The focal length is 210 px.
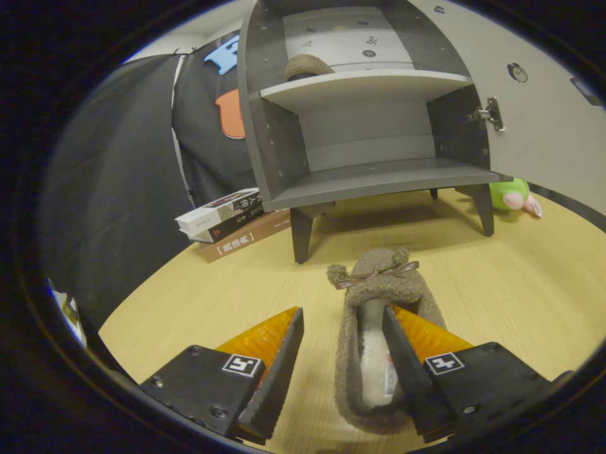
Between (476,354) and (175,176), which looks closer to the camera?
(476,354)

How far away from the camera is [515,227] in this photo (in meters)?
0.234

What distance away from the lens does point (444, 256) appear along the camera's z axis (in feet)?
0.811

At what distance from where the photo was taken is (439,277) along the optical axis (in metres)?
0.214

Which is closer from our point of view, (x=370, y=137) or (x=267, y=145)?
(x=267, y=145)

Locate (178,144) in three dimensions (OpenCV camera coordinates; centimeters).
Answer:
(-65.3, -47.4, 83.2)

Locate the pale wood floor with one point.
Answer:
(529, 284)

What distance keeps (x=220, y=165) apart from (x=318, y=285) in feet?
2.620

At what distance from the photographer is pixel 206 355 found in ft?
0.231

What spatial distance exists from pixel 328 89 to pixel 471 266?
38.9 centimetres

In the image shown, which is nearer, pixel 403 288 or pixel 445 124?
pixel 403 288

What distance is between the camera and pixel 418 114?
1.233ft

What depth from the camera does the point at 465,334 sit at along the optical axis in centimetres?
12.5

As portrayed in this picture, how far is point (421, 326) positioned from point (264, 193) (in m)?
0.257

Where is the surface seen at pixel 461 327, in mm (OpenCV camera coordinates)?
(152, 115, 135)

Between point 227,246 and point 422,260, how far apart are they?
0.412 metres

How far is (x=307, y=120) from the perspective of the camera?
458mm

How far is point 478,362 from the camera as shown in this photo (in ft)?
0.142
